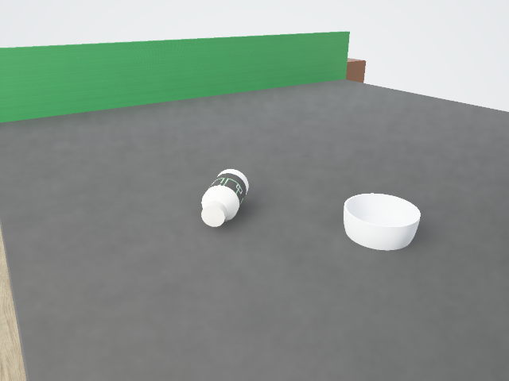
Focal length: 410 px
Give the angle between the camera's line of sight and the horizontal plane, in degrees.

25

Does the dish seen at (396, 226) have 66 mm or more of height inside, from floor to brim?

No.

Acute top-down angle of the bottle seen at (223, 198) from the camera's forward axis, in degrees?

11

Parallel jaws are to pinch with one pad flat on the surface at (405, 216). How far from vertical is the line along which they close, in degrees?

82

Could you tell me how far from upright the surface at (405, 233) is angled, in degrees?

5

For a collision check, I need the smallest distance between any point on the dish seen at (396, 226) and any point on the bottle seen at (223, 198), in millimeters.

135

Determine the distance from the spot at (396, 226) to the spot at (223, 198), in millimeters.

210

